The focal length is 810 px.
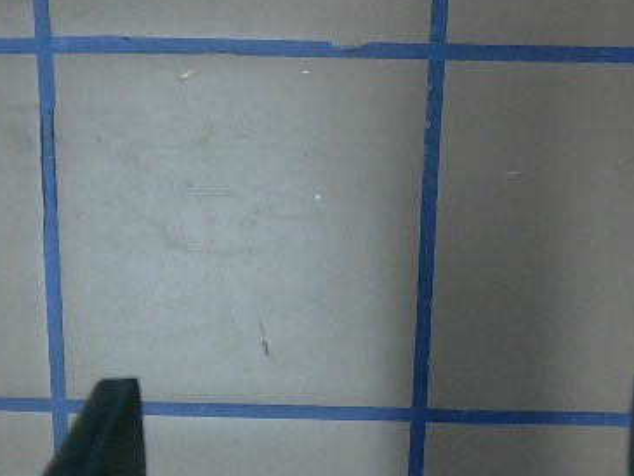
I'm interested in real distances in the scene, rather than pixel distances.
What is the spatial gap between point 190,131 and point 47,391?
7.94 inches

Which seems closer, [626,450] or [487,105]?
[487,105]

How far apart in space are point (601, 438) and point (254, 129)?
30.9 cm

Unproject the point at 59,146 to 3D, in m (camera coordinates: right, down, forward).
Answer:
(-0.161, -0.057, 0.507)

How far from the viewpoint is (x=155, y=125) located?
502mm

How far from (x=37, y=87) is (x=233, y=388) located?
0.754 feet

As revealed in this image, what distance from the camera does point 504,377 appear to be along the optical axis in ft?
1.77

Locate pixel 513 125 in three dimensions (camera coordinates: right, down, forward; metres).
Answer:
(0.121, -0.069, 0.497)

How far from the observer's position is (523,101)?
0.49 metres

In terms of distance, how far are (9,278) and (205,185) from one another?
14.3 centimetres

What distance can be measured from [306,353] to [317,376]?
0.02m

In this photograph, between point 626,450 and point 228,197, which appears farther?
point 626,450

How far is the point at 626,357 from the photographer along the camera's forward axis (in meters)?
0.53

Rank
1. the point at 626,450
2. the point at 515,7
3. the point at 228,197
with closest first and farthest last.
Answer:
the point at 515,7
the point at 228,197
the point at 626,450

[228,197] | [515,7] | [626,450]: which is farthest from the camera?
[626,450]

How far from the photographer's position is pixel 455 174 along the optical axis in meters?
0.51

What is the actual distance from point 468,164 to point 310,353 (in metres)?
0.16

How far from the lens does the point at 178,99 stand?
0.50 m

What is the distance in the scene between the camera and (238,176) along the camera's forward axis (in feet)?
1.67

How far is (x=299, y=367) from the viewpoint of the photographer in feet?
1.77

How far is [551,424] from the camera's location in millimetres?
546

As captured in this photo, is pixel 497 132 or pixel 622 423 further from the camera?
pixel 622 423

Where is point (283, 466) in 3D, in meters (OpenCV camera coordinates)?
(-0.022, 0.154, 0.559)
